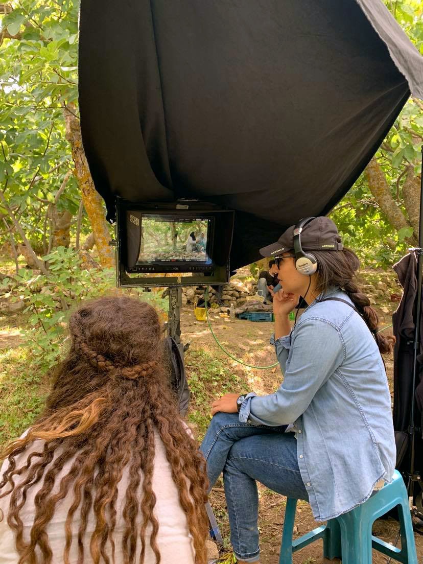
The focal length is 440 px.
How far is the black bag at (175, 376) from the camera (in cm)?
200.4
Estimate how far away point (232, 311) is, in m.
7.676
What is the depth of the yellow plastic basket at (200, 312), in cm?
634.4
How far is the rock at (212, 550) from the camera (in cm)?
214.6
